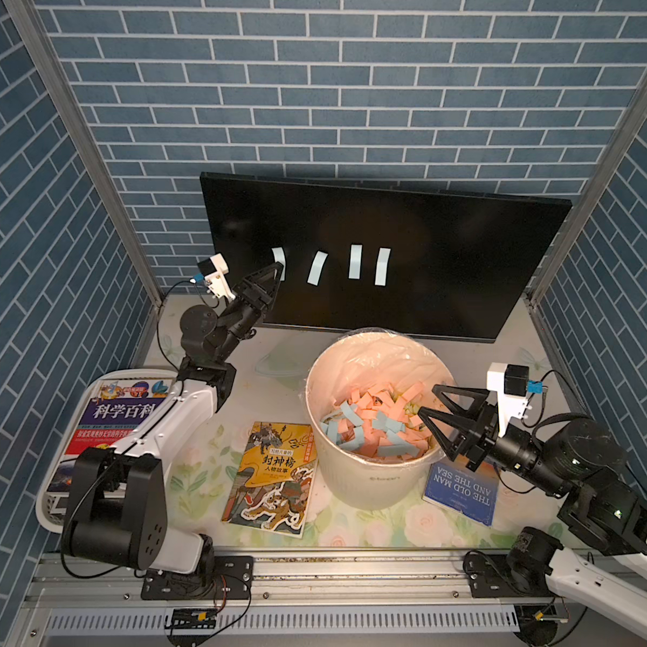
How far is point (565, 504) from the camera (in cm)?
50.4
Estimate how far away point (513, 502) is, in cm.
84.4
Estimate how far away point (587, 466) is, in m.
0.439
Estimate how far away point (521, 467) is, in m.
0.516
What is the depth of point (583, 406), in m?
1.052
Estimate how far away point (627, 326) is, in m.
0.891
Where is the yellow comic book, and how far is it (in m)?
(270, 491), 0.837 m
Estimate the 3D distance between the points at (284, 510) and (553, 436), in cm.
54.8
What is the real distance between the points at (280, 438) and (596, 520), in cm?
62.1
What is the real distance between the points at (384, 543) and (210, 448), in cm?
43.3
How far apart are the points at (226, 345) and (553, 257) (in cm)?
96.7
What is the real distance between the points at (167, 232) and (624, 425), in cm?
123.6
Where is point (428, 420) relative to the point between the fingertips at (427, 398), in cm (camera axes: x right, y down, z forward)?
-0.6, 2.5, -3.1
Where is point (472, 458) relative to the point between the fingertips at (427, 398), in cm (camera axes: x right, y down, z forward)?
4.6, 6.9, -5.8
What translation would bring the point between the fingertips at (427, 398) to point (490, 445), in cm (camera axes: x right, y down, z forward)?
6.1, 4.5, -8.0
